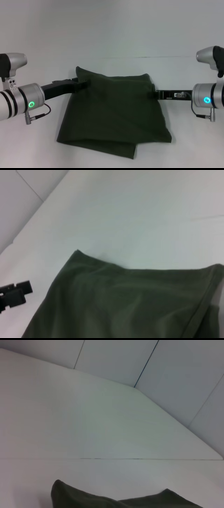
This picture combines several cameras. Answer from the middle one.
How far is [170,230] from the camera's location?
36.0cm

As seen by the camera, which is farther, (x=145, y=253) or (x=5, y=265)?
(x=5, y=265)

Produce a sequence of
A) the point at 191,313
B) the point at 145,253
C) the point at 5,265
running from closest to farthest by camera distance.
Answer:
1. the point at 191,313
2. the point at 145,253
3. the point at 5,265

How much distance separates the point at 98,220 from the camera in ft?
1.704

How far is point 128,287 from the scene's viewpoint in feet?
1.030

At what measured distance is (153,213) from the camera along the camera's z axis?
0.415 meters

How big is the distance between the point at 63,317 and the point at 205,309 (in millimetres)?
205

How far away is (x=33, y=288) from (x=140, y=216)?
28.0 cm

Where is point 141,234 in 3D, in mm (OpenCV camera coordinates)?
(51, -38, 394)

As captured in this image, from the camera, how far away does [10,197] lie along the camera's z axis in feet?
2.587

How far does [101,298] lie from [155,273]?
9.1 cm

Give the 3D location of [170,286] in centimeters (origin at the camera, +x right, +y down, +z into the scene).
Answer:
(7.4, 4.2, 28.2)

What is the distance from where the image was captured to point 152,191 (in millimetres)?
470

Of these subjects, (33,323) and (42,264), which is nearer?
(33,323)

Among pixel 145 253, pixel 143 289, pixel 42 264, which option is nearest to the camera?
pixel 143 289

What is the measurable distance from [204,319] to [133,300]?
94 millimetres

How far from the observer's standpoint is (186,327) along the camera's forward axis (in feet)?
0.754

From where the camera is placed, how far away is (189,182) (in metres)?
0.420

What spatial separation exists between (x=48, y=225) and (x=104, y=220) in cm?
25.7

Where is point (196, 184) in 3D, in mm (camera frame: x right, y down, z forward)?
(156, -132, 402)

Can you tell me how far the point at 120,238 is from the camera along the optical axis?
0.420m

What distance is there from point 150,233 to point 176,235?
52mm

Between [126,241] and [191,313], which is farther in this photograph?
[126,241]
